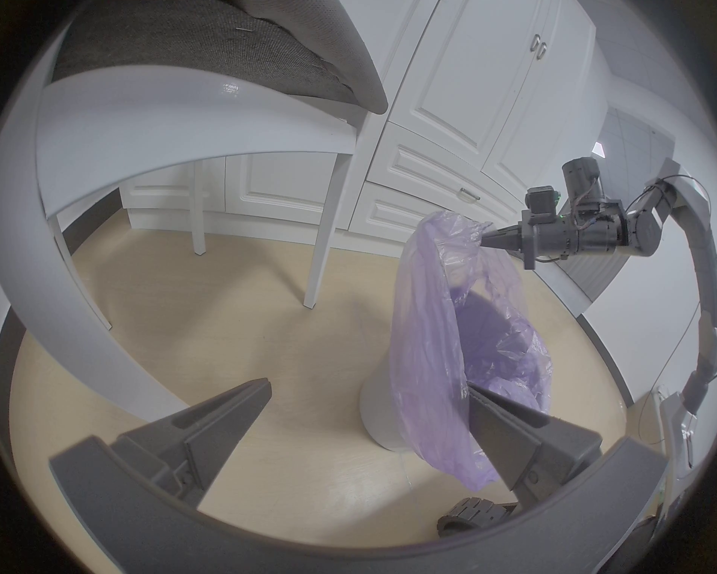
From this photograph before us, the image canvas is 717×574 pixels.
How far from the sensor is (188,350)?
0.948 ft

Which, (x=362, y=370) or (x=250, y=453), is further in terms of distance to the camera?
(x=362, y=370)

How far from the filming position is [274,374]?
32.8 cm

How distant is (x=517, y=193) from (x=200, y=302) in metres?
1.194

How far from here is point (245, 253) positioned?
0.534 meters

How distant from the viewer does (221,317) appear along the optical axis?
367 millimetres

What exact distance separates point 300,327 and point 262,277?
7.35 inches

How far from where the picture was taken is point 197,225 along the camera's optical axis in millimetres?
414

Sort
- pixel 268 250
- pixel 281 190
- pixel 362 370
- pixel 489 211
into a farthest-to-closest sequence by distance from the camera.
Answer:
pixel 489 211 → pixel 268 250 → pixel 281 190 → pixel 362 370

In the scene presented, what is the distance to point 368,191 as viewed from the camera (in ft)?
1.866

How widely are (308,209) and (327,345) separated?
1.348ft

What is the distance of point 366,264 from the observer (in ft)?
2.299

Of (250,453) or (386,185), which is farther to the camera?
(386,185)

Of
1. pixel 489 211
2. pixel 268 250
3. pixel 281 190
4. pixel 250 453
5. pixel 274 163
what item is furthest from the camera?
pixel 489 211

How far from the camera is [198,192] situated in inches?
14.37

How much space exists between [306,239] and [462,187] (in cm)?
59.2

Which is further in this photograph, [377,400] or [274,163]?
[274,163]

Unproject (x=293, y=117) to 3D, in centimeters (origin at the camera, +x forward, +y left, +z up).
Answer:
(10.0, 4.3, 11.3)

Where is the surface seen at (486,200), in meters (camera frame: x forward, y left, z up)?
(0.659, -0.514, 0.348)

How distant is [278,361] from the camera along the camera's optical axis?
1.141ft

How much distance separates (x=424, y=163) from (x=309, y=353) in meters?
0.621

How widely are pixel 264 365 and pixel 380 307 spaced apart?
1.113 feet

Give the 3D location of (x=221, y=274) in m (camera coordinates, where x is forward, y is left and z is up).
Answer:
(0.450, 0.361, 0.035)
